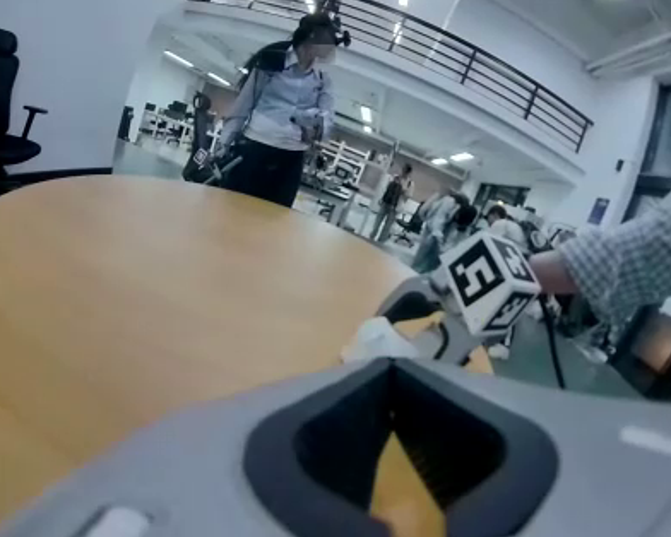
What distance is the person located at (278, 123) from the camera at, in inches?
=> From the lens, the person located at (278, 123) is about 44.4 inches away.
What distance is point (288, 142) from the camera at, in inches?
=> From the lens, point (288, 142) is about 45.9 inches away.
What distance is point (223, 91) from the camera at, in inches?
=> From the lens, point (223, 91) is about 196.8 inches away.
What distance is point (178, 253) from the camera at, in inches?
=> From the lens, point (178, 253) is about 16.1 inches away.
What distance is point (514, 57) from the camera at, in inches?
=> From the lens, point (514, 57) is about 100.1 inches away.
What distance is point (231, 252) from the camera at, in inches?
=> From the lens, point (231, 252) is about 18.8 inches away.
